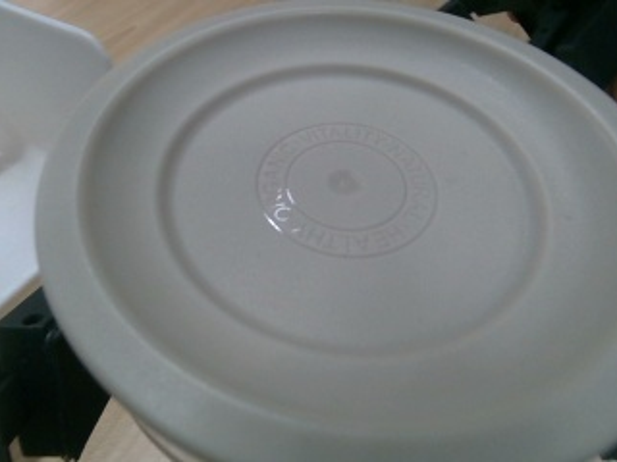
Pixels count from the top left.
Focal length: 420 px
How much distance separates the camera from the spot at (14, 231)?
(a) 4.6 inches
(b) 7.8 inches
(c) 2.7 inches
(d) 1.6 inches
(b) 7.8 inches

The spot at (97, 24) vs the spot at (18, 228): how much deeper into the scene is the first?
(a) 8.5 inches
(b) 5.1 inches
(b) 5.1 inches

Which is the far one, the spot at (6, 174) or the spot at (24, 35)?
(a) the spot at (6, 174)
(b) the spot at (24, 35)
(a) the spot at (6, 174)

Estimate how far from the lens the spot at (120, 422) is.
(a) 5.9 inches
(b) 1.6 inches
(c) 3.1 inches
(a) 5.9 inches

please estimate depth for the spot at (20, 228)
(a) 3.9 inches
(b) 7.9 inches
(b) 7.9 inches

